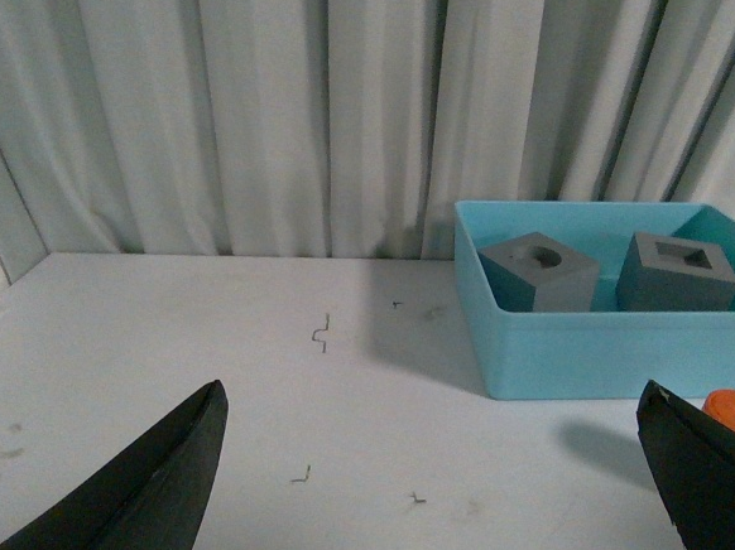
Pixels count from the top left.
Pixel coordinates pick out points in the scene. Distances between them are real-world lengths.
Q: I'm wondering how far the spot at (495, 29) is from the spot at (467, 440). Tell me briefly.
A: ~40.0 centimeters
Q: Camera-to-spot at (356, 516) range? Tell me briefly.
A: I'd say 36.2 centimeters.
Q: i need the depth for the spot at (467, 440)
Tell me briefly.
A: Estimated at 42.2 centimeters.
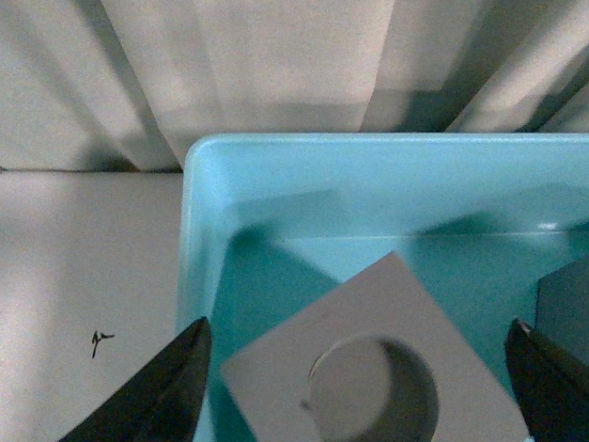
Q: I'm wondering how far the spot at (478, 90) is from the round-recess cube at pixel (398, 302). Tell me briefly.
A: ~12.1 centimeters
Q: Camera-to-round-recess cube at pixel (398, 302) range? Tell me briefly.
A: I'd say 18.0 centimeters.
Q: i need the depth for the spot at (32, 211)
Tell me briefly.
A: Estimated at 28.6 centimeters.
